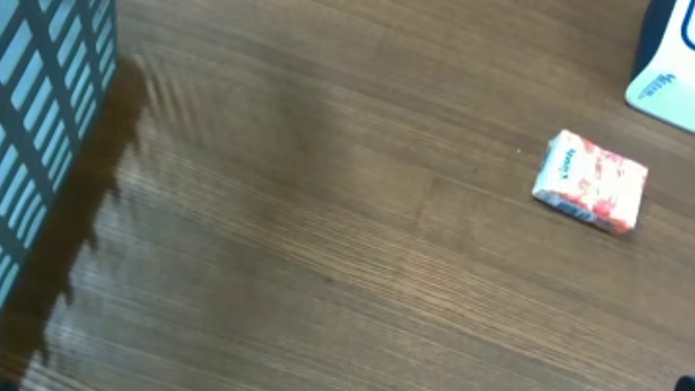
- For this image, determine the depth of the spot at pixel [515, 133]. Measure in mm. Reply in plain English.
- Along the camera's viewing axis, the spot at pixel [515, 133] is 502 millimeters out.
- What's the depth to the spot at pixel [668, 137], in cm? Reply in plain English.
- Measured from the camera, the spot at pixel [668, 137] is 53 centimeters away.
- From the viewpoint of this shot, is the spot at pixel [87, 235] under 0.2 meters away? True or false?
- false
